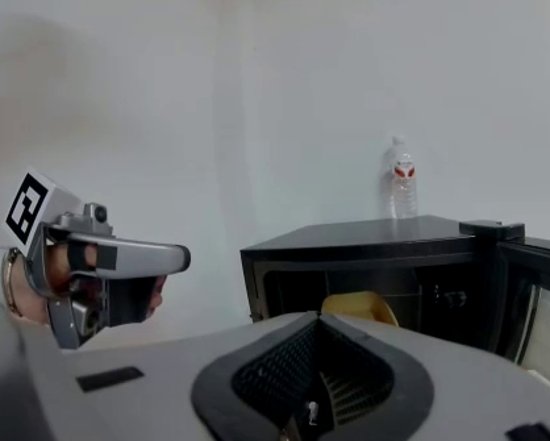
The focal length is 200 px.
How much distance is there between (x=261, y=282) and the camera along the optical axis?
1.003ft

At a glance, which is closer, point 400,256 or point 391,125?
point 400,256

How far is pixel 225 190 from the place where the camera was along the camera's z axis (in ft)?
2.369

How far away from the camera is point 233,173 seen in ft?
2.307

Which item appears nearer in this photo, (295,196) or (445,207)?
(445,207)

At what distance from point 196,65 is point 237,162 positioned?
415mm

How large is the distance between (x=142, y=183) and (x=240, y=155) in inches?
12.79

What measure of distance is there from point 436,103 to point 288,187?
0.530 m

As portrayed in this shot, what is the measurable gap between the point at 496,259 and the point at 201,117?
85.1cm

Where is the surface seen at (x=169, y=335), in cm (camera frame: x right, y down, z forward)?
(-30.4, 30.8, 49.7)

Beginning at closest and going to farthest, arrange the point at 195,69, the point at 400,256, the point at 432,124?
1. the point at 400,256
2. the point at 432,124
3. the point at 195,69

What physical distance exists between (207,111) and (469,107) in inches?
34.44

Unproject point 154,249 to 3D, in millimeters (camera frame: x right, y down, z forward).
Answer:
(-99, 23, 157)

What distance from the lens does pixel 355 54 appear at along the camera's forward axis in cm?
49.4

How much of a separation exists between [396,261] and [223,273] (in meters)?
0.620

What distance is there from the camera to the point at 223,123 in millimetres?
715

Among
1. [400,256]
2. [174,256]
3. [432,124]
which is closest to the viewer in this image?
[174,256]

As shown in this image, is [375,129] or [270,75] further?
[270,75]

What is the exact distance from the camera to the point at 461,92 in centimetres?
35.4

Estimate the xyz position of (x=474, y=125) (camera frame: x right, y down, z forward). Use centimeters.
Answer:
(54.6, -28.0, 35.1)

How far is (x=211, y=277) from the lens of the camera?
0.667 metres

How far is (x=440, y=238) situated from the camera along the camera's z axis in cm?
18.7

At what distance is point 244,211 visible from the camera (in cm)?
69.5
